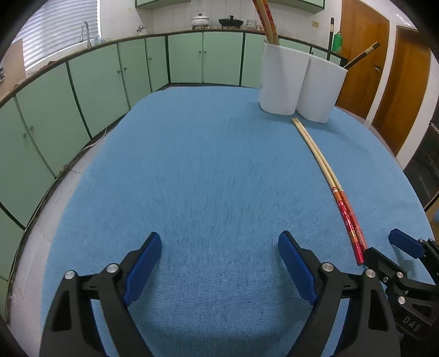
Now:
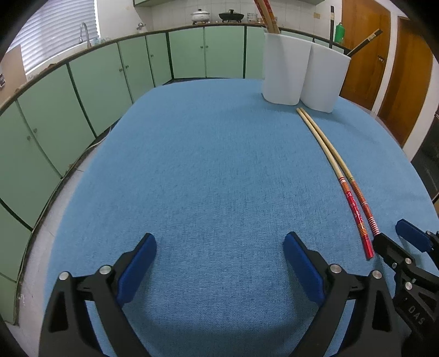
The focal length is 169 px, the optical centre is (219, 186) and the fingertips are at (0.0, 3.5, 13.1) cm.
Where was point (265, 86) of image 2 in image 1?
[262, 96]
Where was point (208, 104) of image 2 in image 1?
[207, 113]
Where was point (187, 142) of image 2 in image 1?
[187, 151]
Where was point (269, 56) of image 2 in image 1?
[268, 67]
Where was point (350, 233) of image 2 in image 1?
[342, 240]
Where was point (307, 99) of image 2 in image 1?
[303, 110]
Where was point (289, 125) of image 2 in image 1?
[284, 136]
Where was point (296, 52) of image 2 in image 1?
[294, 64]
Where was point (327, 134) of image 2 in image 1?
[321, 145]
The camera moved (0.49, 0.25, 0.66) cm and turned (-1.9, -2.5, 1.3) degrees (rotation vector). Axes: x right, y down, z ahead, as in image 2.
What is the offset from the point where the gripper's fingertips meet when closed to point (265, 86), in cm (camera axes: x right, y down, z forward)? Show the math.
In image 1: (262, 96)
Lens distortion: too large to triangulate
Depth ≈ 23.6 cm
Right of the camera ≈ 7.7 cm
Down from the camera ≈ -16.6 cm
From the fingertips = (right, down, depth) − fingertips = (7.7, -16.6, 23.6) − (0.0, 3.5, 13.1) = (7.7, -20.1, 10.5) cm
Between the fingers? no
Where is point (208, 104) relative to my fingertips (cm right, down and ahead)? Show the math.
In image 1: (207, 113)
Lens distortion: small
Without the rotation = (207, 113) rotated by (1.9, 2.5, -1.3) degrees = (213, 107)
Shift in x = 213 − 208 = 5 px, too small to triangulate
Depth ≈ 24.2 cm
Right of the camera ≈ -1.7 cm
Down from the camera ≈ -12.9 cm
From the fingertips = (right, down, depth) − fingertips = (-1.7, -12.9, 24.2) − (0.0, 3.5, 13.1) = (-1.7, -16.4, 11.1) cm
Between the fingers? no
